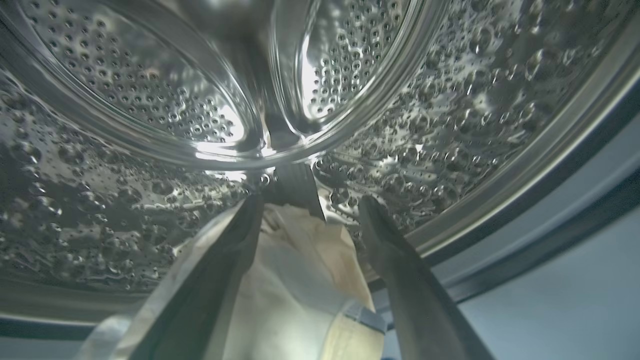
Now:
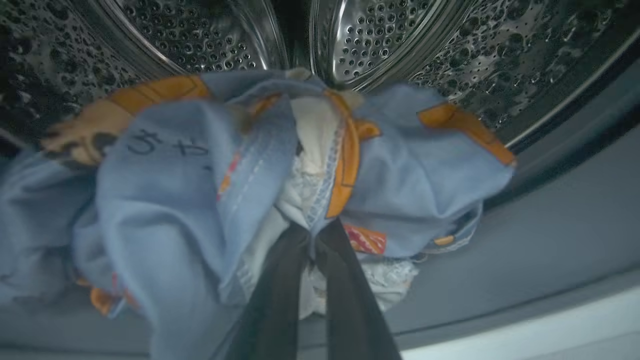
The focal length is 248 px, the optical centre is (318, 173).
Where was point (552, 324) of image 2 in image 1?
out of view
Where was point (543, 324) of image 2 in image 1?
out of view
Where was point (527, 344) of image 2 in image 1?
out of view
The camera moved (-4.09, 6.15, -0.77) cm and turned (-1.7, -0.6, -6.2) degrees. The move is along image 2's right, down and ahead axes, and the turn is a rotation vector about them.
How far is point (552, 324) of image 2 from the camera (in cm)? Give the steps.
In image 1: out of view, so can't triangulate
Estimated depth ≈ 16.0 cm
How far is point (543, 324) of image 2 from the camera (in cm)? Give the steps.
In image 1: out of view, so can't triangulate
Estimated depth ≈ 16.2 cm
